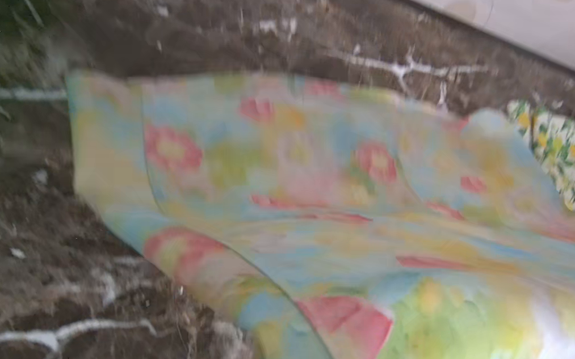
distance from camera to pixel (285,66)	15.3 inches.
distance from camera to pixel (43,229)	11.4 inches.
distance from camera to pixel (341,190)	13.4 inches.
